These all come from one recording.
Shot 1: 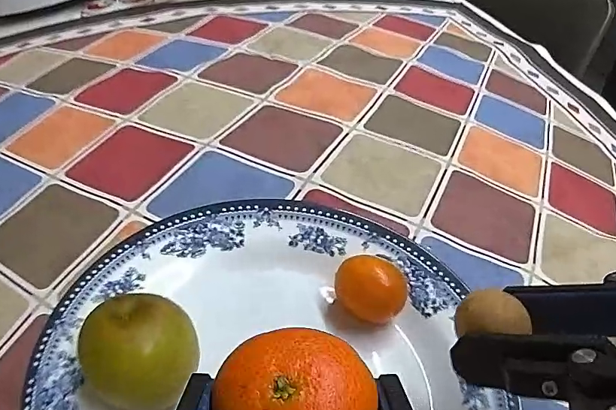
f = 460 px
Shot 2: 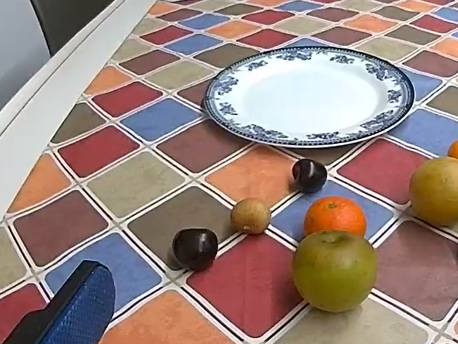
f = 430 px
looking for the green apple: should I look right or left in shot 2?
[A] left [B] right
B
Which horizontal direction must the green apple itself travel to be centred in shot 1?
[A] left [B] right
B
